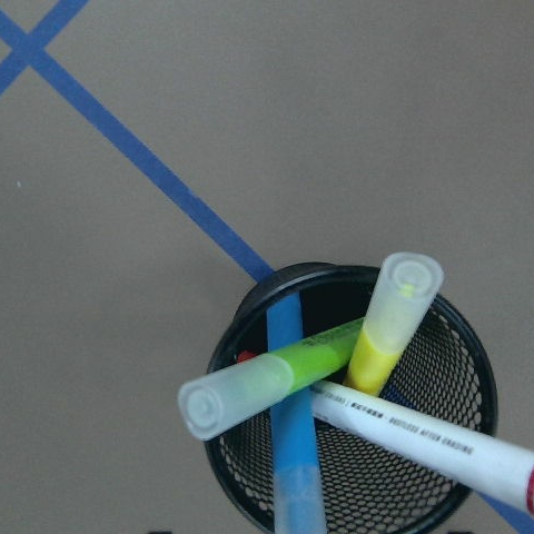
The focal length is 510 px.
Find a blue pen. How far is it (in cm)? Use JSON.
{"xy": [298, 501], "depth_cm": 15.4}
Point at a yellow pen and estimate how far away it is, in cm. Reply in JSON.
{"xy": [409, 280], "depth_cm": 14.0}
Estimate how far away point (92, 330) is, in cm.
24.9
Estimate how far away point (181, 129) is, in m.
0.25
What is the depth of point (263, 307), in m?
0.16
